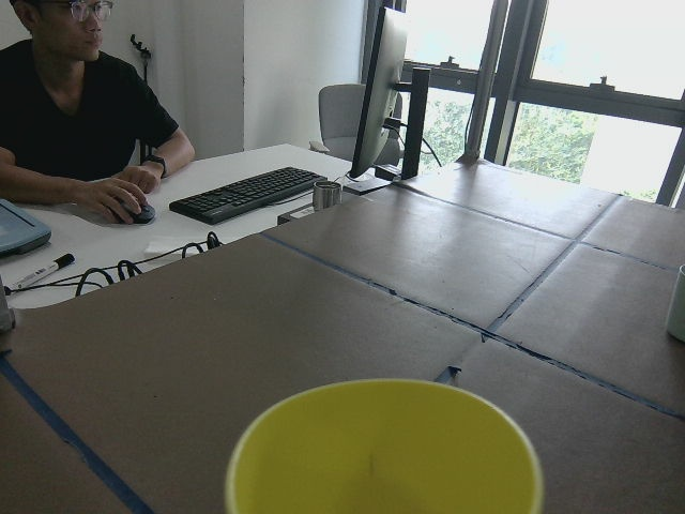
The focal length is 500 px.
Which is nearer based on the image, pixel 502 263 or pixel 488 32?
pixel 502 263

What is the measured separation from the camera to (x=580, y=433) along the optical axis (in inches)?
18.00

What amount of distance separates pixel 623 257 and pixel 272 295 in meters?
0.60

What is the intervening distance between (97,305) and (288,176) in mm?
839

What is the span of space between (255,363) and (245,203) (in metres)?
0.68

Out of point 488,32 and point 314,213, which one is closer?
point 314,213

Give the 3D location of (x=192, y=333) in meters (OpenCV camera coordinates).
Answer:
(-0.166, 0.081, 0.548)

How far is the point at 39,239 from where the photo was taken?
0.89 metres

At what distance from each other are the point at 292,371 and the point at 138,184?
0.85 m

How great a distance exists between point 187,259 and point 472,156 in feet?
2.93

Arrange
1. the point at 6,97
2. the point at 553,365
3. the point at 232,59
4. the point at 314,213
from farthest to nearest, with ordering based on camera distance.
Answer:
the point at 232,59 > the point at 6,97 > the point at 314,213 > the point at 553,365

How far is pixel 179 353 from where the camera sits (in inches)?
20.28

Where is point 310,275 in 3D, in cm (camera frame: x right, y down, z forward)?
(-4.5, 2.2, 69.4)

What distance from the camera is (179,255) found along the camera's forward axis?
2.907 ft

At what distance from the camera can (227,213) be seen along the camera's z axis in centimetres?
109.3

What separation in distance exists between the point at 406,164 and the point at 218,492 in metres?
0.97

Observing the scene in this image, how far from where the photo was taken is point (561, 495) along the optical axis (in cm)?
39.4

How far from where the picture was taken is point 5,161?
3.714 feet

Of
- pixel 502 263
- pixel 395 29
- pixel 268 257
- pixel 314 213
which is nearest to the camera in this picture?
pixel 268 257

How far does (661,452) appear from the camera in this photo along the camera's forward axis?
44.4cm

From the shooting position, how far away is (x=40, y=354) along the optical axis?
1.622 feet

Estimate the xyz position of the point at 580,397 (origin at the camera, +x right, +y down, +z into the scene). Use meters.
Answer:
(0.240, 0.139, 0.503)
